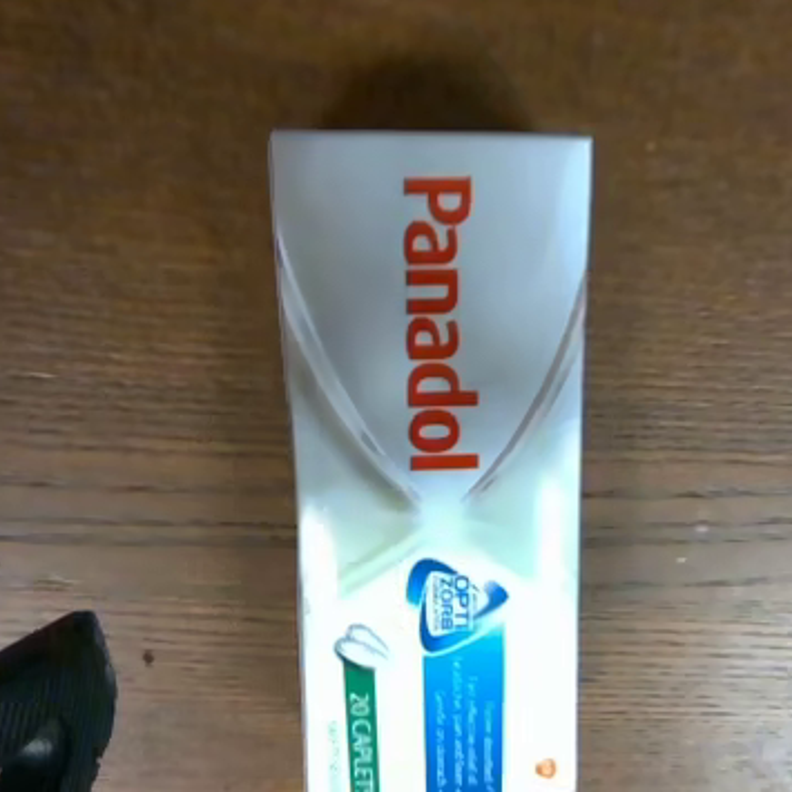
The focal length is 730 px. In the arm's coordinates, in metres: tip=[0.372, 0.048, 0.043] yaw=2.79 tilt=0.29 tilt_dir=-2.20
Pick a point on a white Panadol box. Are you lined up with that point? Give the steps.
White Panadol box: at (429, 221)
Where the gripper would land: (448, 553)
Error right in the image ≈ -0.003 m
Error up in the image ≈ 0.057 m
Image right, in the arm's axes = (cos(yaw), sin(yaw)) = (cos(2.79), sin(2.79)) = (-0.939, 0.344)
Image up, in the arm's axes = (-sin(yaw), cos(yaw)) = (-0.344, -0.939)
Move = error right × image right + error up × image up = -0.003 × (-0.939, 0.344) + 0.057 × (-0.344, -0.939) = (-0.017, -0.055) m
Target = tip + move = (0.372, 0.048) + (-0.017, -0.055) = (0.355, -0.007) m
Length of the move = √((-0.017)² + (-0.055)²) = 0.058 m
Lined up (within 0.02 m)? 0.058 ≥ 0.02, so no
